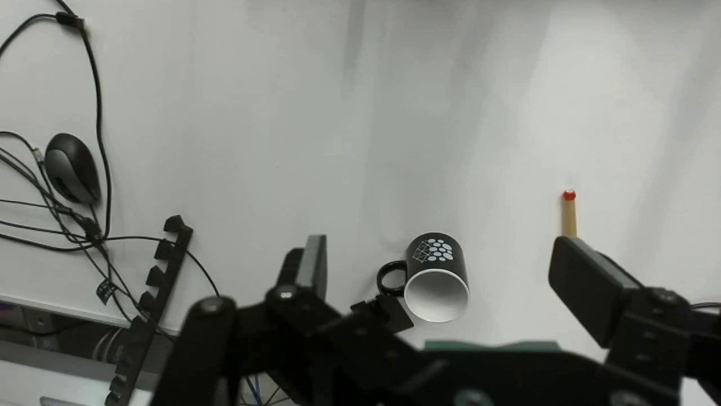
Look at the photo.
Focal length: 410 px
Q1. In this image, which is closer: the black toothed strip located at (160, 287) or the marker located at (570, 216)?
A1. The marker is closest.

